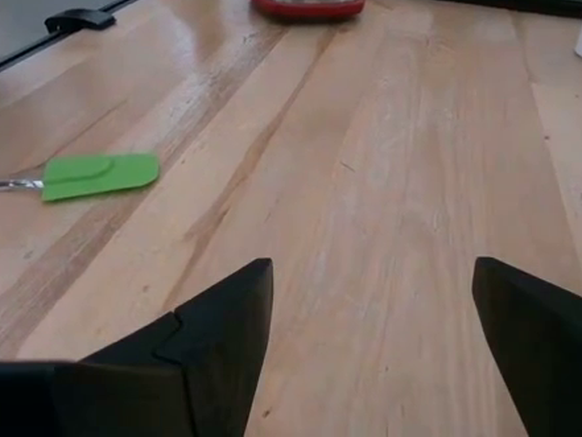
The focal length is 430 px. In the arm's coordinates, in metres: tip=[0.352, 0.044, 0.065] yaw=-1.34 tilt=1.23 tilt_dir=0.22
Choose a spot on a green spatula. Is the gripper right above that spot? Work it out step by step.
Green spatula: at (86, 174)
Going straight down, the gripper lands at: (349, 411)
Error right in the picture ≈ -0.146 m
Error up in the picture ≈ 0.123 m
Picture right, in the arm's axes = (cos(yaw), sin(yaw)) = (cos(-1.34), sin(-1.34)) = (0.229, -0.973)
Picture up, in the arm's axes = (-sin(yaw), cos(yaw)) = (0.973, 0.229)
Move = error right × picture right + error up × picture up = -0.146 × (0.229, -0.973) + 0.123 × (0.973, 0.229) = (0.086, 0.170) m
Goal = tip + move = (0.352, 0.044) + (0.086, 0.170) = (0.438, 0.214) m
Distance to move = √(0.086² + 0.170²) = 0.191 m
Lined up (within 0.02 m)? 0.191 ≥ 0.02, so no
